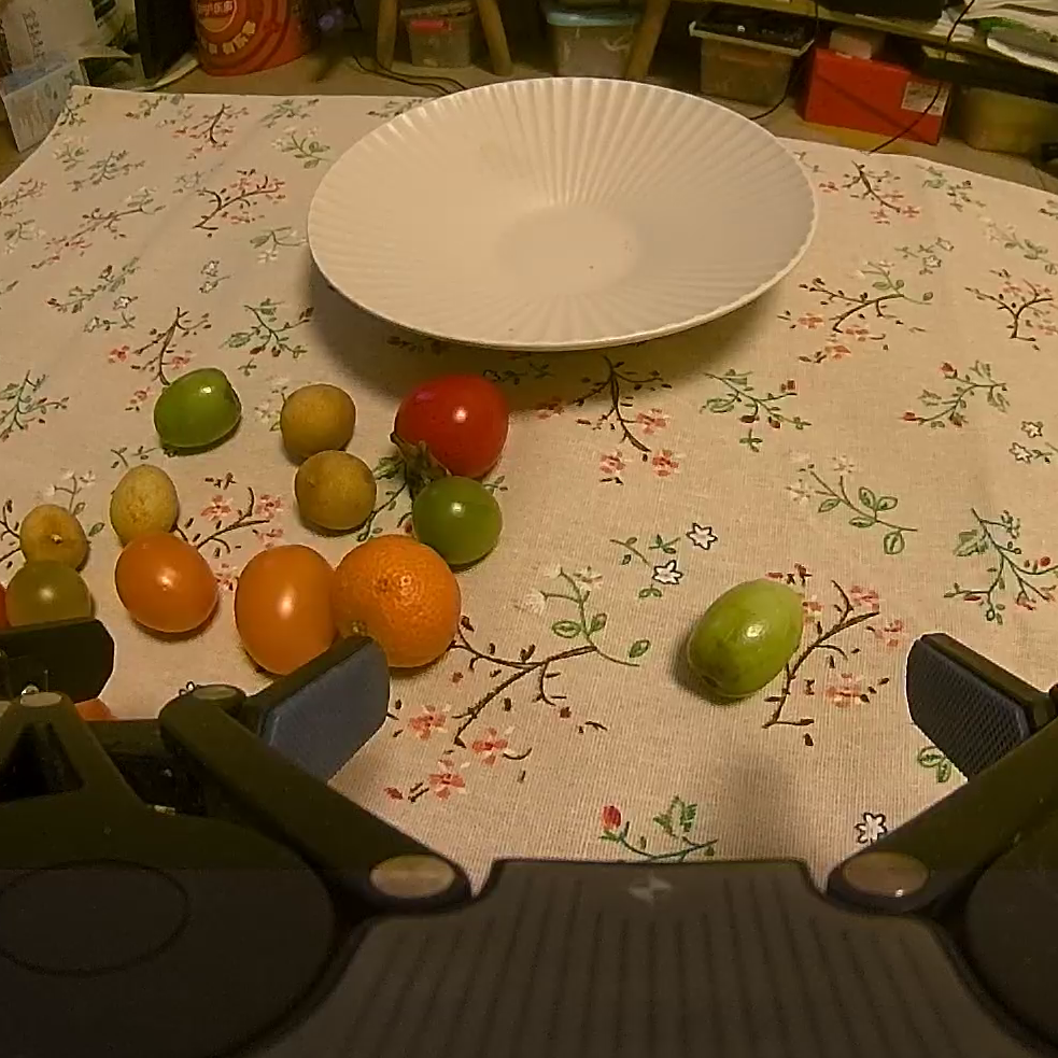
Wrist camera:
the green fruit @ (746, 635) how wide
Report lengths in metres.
0.036 metres
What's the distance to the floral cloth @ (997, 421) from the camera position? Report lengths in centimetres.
29.3 centimetres
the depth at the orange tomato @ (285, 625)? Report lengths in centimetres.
20.7 centimetres
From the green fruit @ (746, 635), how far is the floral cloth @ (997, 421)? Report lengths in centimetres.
15.0 centimetres
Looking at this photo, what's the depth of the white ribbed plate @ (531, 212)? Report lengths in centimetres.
36.4 centimetres
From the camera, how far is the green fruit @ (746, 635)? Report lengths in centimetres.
21.1 centimetres
